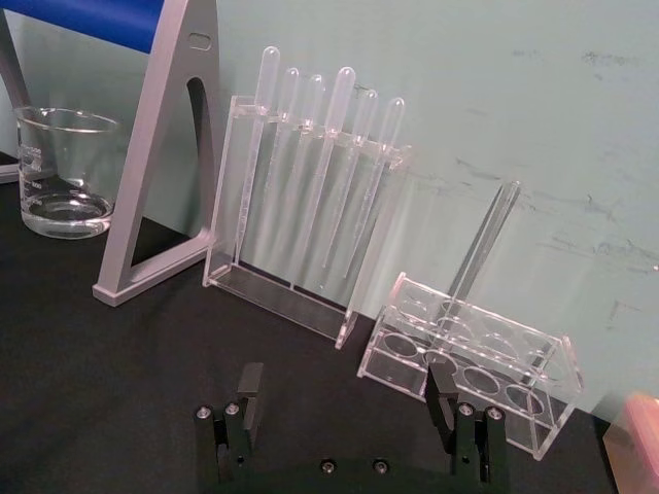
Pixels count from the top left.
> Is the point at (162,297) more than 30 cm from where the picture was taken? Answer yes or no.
yes
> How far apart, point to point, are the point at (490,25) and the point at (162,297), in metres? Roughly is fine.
The distance is about 0.36 m.
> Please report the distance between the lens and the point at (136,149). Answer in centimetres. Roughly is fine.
About 32 cm from the camera.
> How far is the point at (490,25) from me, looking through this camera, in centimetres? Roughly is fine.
Close to 31 cm.
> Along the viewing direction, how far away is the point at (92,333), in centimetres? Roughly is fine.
The camera is 31 cm from the point at (92,333).
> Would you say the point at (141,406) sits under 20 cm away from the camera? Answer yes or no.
no
